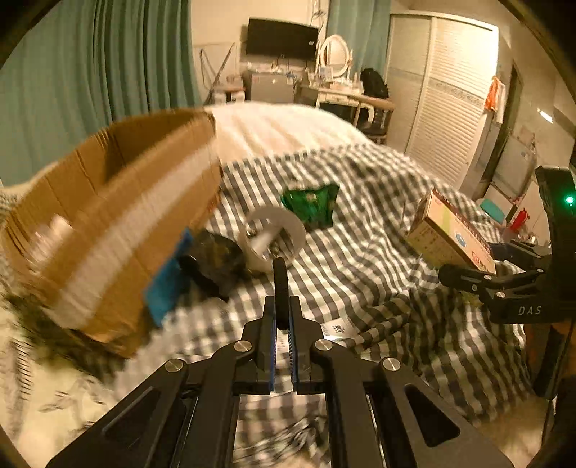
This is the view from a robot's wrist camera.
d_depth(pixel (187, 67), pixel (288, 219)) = 1.13 m
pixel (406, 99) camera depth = 1.79 m
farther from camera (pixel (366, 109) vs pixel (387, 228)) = pixel (366, 109)
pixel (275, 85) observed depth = 1.58 m
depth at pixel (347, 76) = 1.86 m
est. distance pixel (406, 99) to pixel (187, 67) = 2.32 m
